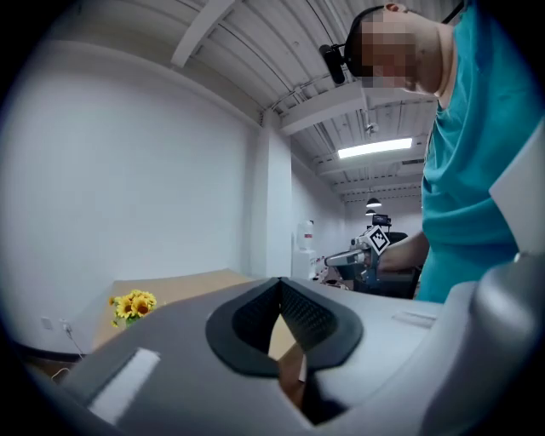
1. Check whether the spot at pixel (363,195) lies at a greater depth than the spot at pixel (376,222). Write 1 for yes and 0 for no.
1
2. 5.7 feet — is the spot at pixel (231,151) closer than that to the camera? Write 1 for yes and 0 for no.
1
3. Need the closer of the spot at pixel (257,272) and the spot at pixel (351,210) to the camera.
That's the spot at pixel (257,272).
